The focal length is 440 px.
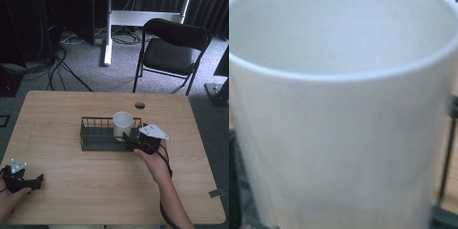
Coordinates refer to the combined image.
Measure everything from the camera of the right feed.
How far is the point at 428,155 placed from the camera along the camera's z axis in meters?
0.133

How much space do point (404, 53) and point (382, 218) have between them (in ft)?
0.207

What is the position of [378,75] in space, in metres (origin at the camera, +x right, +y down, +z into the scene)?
(0.008, -0.009, 0.103)

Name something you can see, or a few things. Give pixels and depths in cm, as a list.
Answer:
- white cup (338, 121): 11.0 cm

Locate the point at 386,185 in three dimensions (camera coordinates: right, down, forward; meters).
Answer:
(0.013, 0.021, 0.128)

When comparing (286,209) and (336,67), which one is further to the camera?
(336,67)

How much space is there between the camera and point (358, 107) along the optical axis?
0.353 ft

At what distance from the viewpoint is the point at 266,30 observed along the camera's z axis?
0.159 m

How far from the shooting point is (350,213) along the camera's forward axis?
0.433ft

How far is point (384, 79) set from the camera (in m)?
0.104

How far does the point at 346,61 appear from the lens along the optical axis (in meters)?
0.176

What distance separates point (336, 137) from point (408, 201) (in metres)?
0.040

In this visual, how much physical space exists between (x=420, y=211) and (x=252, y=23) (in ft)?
0.284

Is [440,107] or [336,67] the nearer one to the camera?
[440,107]

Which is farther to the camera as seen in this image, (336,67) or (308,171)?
(336,67)

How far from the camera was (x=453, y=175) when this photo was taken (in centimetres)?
28.0

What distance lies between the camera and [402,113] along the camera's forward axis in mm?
113
